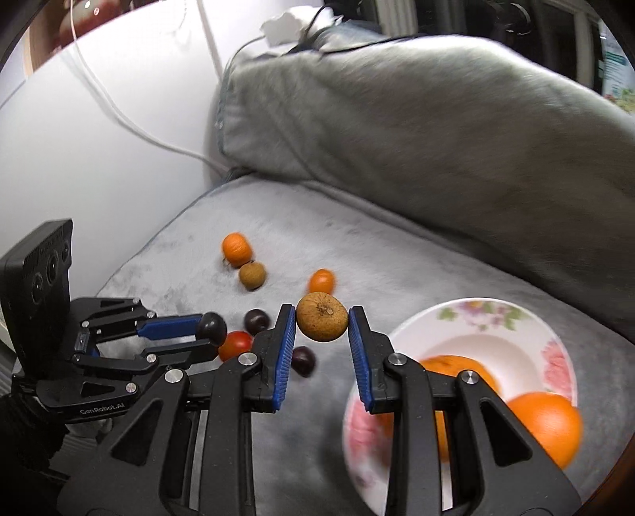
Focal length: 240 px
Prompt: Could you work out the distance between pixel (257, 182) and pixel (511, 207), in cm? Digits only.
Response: 36.3

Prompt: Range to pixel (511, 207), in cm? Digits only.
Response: 15.6

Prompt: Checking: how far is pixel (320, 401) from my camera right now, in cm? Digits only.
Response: 15.9

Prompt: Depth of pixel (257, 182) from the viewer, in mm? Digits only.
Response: 392

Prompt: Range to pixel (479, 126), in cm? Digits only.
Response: 13.8

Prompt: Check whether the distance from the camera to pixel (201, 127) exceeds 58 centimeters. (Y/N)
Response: N

